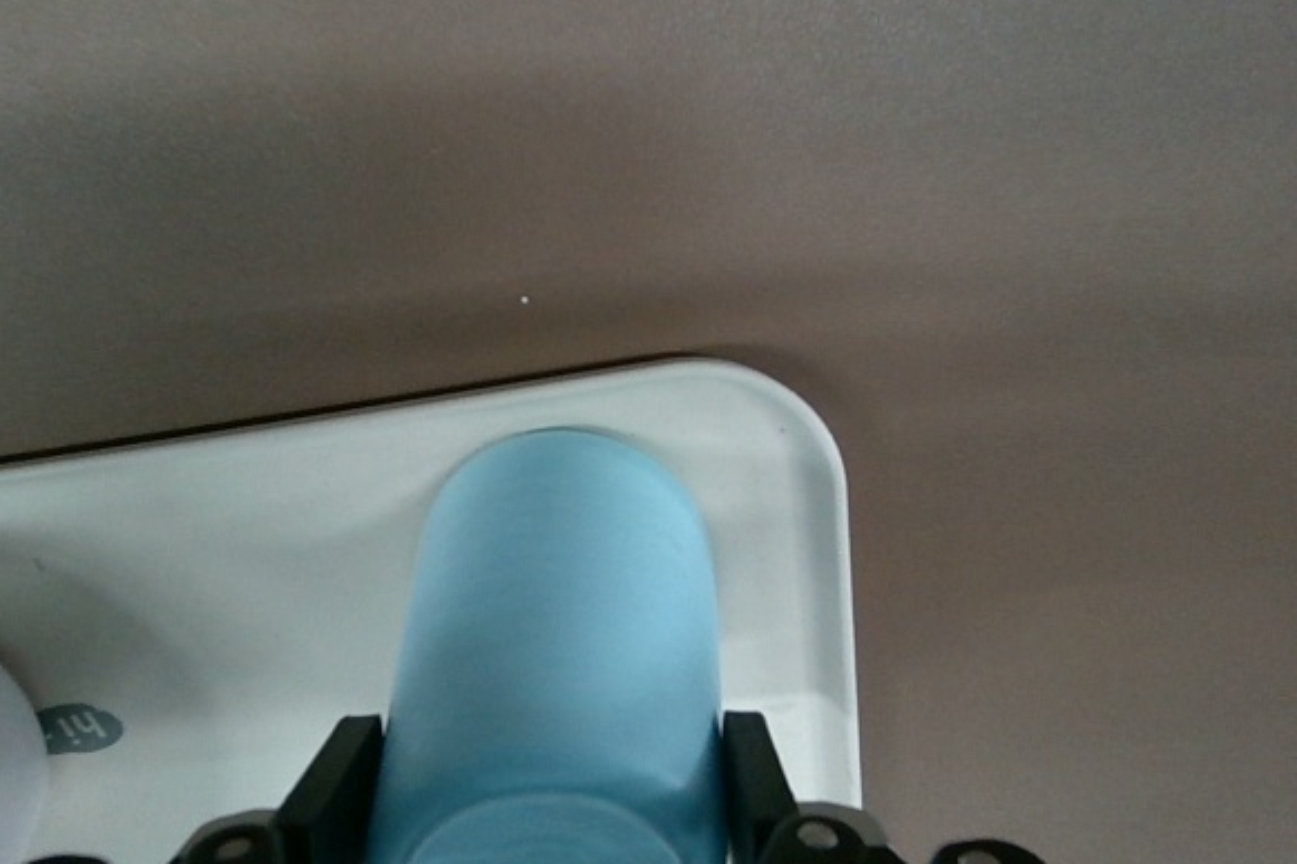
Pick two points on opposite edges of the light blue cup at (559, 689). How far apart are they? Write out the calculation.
Real span ≈ 5.6 cm
Endpoints: (394, 689), (719, 689)
Apparent span = 719 − 394 = 325 px
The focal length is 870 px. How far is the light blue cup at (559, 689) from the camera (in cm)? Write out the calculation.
Distance from the camera = focal length × real span ÷ apparent span = 870 × 5.6 ÷ 325 = 15.0 cm
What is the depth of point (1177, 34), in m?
0.170
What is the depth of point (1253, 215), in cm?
18.4
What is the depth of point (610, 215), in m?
0.181
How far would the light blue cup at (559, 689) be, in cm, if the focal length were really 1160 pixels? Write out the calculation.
Distance from the camera = focal length × real span ÷ apparent span = 1160 × 5.6 ÷ 325 = 20.0 cm
